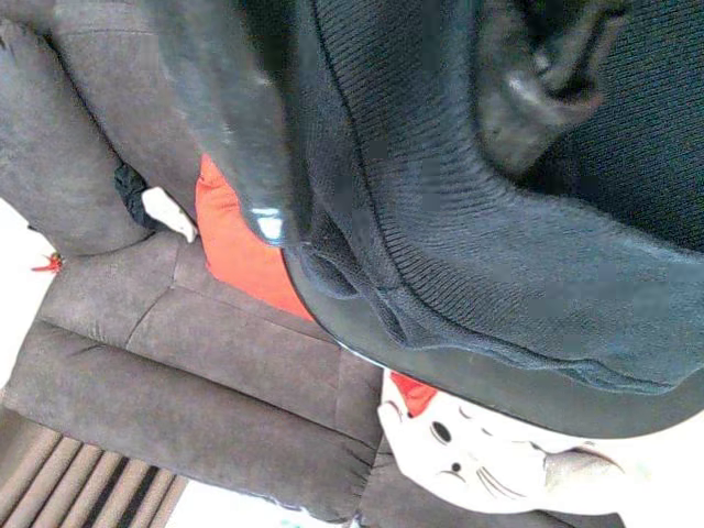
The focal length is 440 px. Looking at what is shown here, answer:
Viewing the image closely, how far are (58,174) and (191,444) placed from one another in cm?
61.2

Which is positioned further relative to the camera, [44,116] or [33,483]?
[33,483]

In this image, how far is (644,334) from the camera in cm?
11.2

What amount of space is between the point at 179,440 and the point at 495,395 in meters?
0.826

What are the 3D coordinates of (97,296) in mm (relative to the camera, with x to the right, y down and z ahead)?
(-613, 60, 1070)

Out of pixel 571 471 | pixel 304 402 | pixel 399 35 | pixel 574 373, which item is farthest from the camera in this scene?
pixel 304 402

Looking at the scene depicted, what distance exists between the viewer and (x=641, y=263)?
82mm

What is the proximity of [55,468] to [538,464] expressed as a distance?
1.162m

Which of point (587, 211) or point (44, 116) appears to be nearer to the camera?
point (587, 211)

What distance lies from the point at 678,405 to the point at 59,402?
117.0 centimetres

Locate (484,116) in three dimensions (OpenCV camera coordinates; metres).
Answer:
(0.019, -0.022, 0.064)

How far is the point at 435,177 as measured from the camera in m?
0.071

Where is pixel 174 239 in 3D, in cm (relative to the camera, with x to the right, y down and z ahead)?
(-41.3, -7.5, 103.6)

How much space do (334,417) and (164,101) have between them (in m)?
0.675

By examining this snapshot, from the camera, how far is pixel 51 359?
3.439 feet

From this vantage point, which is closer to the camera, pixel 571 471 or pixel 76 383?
pixel 571 471

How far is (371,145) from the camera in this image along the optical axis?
0.249 ft

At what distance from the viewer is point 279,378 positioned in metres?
0.959

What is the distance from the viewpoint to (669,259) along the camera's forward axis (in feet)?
0.265

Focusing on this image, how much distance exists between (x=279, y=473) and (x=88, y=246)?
0.693 m

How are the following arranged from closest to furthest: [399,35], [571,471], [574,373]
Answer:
[399,35]
[574,373]
[571,471]

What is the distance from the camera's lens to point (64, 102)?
763mm

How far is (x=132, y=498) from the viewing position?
113.6 cm
